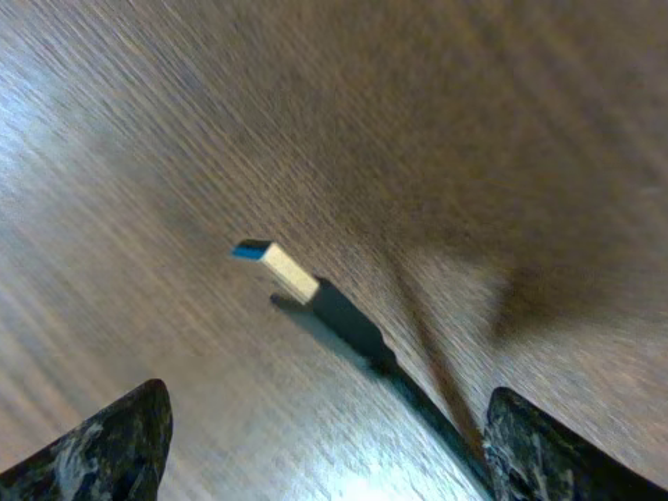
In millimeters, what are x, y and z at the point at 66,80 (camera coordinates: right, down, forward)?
(-71, -45, 118)

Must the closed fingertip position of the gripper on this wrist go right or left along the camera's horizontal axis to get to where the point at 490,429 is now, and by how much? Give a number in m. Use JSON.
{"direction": "right", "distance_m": 0.034}

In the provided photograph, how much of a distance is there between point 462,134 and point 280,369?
0.076 meters

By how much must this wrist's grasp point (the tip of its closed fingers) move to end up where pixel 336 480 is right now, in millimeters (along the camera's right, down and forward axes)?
(1, 30, 31)

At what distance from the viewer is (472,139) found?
0.104 m

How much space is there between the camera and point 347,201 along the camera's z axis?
112 millimetres

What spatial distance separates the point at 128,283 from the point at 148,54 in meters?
0.061

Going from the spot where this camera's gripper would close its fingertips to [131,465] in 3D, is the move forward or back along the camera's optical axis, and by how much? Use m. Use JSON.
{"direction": "back", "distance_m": 0.020}

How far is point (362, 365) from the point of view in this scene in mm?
118

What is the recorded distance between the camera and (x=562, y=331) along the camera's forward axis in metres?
0.108

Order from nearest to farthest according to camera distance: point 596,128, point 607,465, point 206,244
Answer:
point 607,465 → point 596,128 → point 206,244

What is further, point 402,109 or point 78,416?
point 78,416

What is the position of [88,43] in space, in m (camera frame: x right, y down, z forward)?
(-0.064, -0.054, 0.116)

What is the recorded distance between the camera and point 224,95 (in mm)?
112

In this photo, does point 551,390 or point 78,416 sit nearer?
point 551,390

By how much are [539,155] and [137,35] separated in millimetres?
103

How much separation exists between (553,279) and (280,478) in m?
0.091

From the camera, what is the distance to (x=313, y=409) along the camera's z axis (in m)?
0.123

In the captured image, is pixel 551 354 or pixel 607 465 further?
pixel 551 354

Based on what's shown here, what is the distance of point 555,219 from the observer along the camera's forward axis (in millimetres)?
104

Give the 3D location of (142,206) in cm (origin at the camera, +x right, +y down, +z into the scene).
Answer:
(-5.2, -1.2, 12.1)

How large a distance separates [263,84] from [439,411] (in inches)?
3.69

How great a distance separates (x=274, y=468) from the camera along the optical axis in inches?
5.05

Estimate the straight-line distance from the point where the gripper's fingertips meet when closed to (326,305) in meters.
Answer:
0.030

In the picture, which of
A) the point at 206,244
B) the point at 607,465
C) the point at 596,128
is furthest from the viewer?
the point at 206,244

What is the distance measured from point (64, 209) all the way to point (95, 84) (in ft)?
0.117

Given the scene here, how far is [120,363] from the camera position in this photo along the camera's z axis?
13.1 cm
